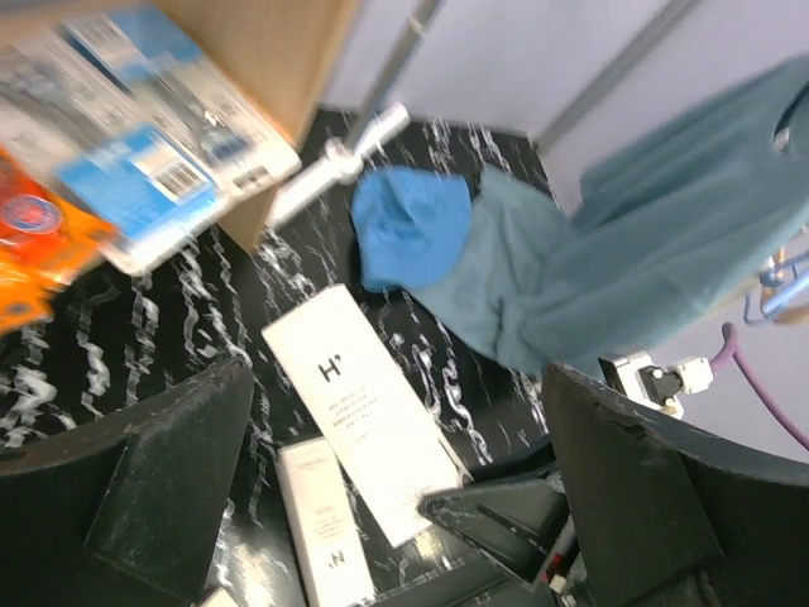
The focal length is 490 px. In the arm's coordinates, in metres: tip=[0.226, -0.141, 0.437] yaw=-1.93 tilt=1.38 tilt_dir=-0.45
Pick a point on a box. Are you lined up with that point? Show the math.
Box: pixel (133, 43)
Going straight down, the gripper lands at: (208, 506)
Offset right in the picture ~ -0.152 m
Offset up in the picture ~ 0.325 m
Picture right, in the arm's axes = (cos(yaw), sin(yaw)) = (cos(-1.93), sin(-1.93)) = (-0.352, -0.936)
Picture up, in the arm's axes = (-sin(yaw), cos(yaw)) = (0.936, -0.352)
Move = offset right * picture right + offset up * picture up = -0.152 * (-0.352, -0.936) + 0.325 * (0.936, -0.352) = (0.358, 0.028) m
Target = tip + move = (0.226, -0.141) + (0.358, 0.028) = (0.584, -0.113) m
Distance to move = sqrt(0.358**2 + 0.028**2) = 0.359 m
Lined up (within 0.02 m)? 0.359 >= 0.02, so no
